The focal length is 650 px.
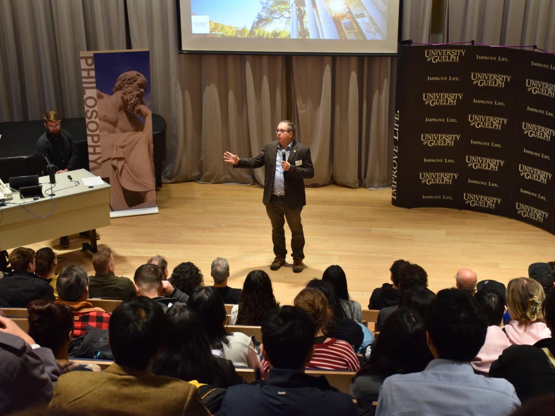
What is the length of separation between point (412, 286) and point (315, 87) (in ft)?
15.9

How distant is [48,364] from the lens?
7.71 feet

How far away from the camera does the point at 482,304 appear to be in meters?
3.77

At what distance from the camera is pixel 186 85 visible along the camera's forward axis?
8972mm

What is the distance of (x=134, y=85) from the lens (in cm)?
714

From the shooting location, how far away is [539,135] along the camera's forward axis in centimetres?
711

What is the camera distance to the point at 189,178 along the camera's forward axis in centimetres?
934

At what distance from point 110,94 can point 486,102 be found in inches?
169

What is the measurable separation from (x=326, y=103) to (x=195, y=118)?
74.4 inches

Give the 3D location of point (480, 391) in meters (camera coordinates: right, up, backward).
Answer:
(0.66, -0.60, -2.10)

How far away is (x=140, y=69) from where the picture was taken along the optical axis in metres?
7.15

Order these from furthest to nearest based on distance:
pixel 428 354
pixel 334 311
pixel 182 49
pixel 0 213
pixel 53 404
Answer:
1. pixel 182 49
2. pixel 0 213
3. pixel 334 311
4. pixel 428 354
5. pixel 53 404

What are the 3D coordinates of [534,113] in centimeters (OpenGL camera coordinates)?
(284, 104, -713)

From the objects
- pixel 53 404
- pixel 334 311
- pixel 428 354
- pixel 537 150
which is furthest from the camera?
pixel 537 150

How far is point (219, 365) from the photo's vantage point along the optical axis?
289 cm

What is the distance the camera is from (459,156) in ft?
25.7

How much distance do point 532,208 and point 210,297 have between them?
5.20 m

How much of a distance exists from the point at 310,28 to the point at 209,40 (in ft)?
4.39

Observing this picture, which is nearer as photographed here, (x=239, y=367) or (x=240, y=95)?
(x=239, y=367)

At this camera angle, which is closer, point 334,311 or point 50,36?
point 334,311

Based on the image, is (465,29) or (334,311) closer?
(334,311)

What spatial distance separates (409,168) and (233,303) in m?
4.02

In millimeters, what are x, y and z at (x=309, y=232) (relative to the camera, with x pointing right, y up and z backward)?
(365, -279, -7324)
